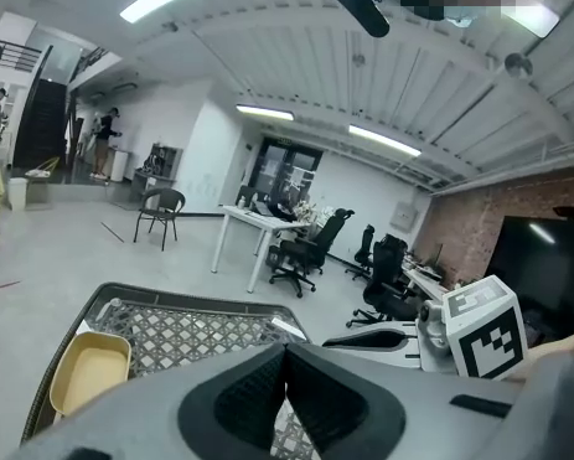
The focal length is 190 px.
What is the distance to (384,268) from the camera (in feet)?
6.387

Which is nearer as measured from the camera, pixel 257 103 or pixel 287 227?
pixel 287 227

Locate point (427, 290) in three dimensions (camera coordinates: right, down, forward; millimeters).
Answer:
(1588, 646, 1758)

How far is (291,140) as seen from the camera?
4571mm

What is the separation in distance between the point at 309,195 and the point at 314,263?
101.95 inches

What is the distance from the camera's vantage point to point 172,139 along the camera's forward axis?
10.476 feet

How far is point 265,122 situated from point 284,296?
3.949m

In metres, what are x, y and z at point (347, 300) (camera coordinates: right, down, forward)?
(0.903, 1.027, 2.555)

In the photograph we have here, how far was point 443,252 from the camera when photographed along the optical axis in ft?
8.951

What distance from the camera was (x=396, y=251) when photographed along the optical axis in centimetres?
209.8

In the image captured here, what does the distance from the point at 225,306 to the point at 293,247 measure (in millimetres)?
1779

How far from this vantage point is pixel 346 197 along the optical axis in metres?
4.336

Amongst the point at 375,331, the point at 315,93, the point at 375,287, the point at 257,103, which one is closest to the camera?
the point at 375,331

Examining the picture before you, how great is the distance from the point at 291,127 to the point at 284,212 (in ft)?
8.126

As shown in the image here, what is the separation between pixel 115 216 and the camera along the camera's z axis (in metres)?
2.303

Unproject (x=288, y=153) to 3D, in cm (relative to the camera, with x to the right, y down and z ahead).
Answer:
(3.6, -195.2, 462.8)

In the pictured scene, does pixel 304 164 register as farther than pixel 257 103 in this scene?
Yes

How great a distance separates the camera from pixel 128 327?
314mm

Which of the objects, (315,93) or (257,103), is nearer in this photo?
(315,93)

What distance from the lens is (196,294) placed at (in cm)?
147.9

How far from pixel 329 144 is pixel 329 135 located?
0.434 m

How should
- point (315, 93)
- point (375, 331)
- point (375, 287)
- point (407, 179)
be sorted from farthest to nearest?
1. point (407, 179)
2. point (315, 93)
3. point (375, 287)
4. point (375, 331)

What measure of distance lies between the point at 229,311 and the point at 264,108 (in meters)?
3.510
